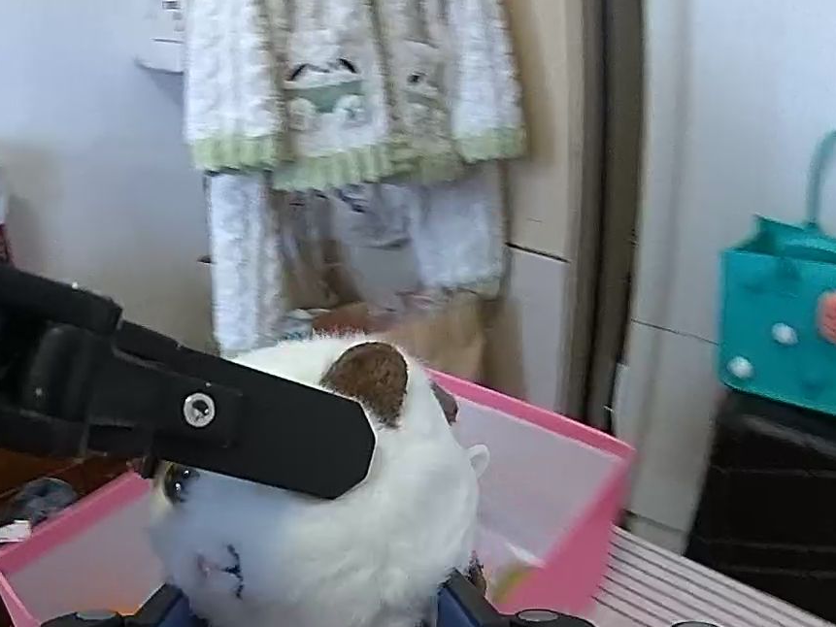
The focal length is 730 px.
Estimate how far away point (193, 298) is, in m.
1.723
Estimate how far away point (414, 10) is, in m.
1.004
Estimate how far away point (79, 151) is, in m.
1.411
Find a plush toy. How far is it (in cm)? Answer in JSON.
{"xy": [322, 592], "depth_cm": 12.2}
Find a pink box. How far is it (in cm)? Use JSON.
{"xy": [554, 478], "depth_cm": 41.8}
